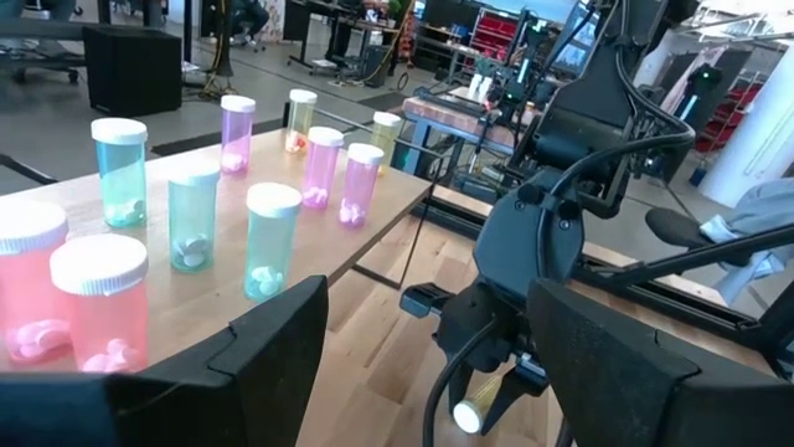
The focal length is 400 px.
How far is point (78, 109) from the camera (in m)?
2.768
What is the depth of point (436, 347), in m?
0.434
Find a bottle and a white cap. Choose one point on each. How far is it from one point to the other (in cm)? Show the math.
Bottle: pixel (119, 135), depth ≈ 22.3 cm
White cap: pixel (101, 261), depth ≈ 13.2 cm
Difference across the image ≈ 8.5 cm
Depth difference = 22.3 − 13.2 = 9.1 cm
Straight-line distance = √(difference across the image² + depth difference²) = √(8.5² + 9.1²) = 12.5 cm
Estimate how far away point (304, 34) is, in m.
5.576
